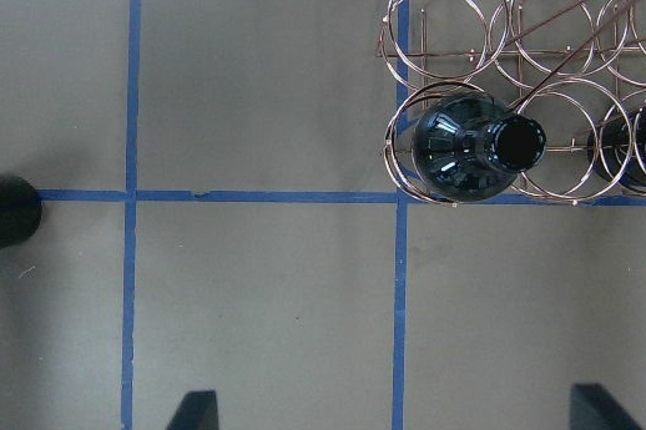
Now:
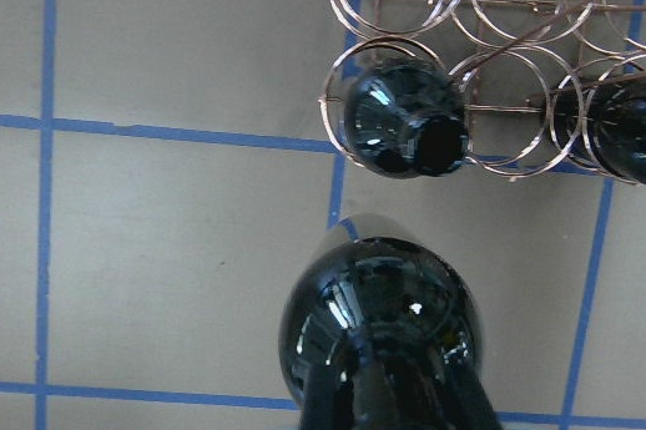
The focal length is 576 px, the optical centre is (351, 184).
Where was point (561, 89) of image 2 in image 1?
[606, 120]
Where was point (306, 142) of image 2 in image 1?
[368, 195]
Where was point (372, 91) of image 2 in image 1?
[438, 124]
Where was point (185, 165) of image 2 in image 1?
[257, 225]
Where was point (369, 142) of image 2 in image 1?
[443, 169]
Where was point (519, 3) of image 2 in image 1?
[552, 53]
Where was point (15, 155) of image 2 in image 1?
[102, 227]
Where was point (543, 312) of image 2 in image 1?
[617, 347]
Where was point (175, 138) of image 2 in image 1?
[247, 201]
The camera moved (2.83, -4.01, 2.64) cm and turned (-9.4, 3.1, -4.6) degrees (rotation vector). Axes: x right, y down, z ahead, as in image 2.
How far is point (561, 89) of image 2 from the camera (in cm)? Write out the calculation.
Same point in image 1: (606, 120)
Lens distortion: small
With the camera's turn undone = (606, 120) rotated by (9.4, -3.1, 4.6) degrees = (584, 44)
Disparity in y = 44 - 89 = -45 px
Pixels from centre = 44 - 184 = -140 px
Depth = (focal length · move down - pixels from centre · move ahead) / disparity = (576 · (-4.01) - (-140) · 2.64) / (-45) = (-2309.76 - (-369.6)) / (-45) = -1940.16 / (-45) = 43.1 cm
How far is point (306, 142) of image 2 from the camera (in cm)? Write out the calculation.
Same point in image 1: (368, 195)
Lens distortion: small
With the camera's turn undone = (368, 195) rotated by (9.4, -3.1, 4.6) degrees = (340, 100)
Disparity in y = 100 - 142 = -42 px
Pixels from centre = 100 - 184 = -84 px
Depth = (focal length · move down - pixels from centre · move ahead) / disparity = (576 · (-4.01) - (-84) · 2.64) / (-42) = (-2309.76 - (-221.76)) / (-42) = -2088 / (-42) = 49.7 cm
